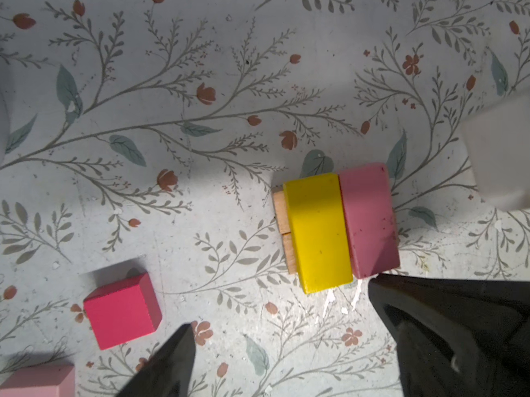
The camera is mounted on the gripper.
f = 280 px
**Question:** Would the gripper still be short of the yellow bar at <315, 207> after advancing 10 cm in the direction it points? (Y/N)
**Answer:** N

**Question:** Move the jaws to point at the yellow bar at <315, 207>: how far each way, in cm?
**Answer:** Slide 1.3 cm to the right and 0.8 cm up.

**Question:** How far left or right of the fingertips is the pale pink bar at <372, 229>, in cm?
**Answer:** It comes to 4.6 cm to the right.

